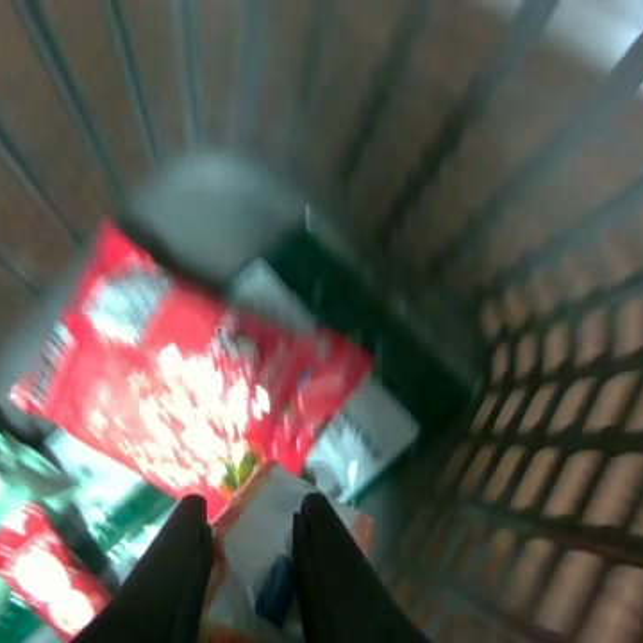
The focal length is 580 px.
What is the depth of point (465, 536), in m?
0.27
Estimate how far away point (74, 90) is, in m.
0.24
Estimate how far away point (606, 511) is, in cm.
20.5
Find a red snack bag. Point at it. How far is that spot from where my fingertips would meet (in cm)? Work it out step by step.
Where the fingertips would meet: pixel (238, 527), depth: about 9.5 cm
Red snack bag: pixel (22, 552), depth: about 27.1 cm
Ahead = object depth - fingertip depth = 27.1 - 9.5 = 17.6 cm
Right of the fingertips: about -10.3 cm
Down from the fingertips: about 7.5 cm
Distance = sqrt(ahead^2 + right^2 + down^2) = sqrt(17.6^2 + (-10.3)^2 + 7.5^2) = 21.7 cm
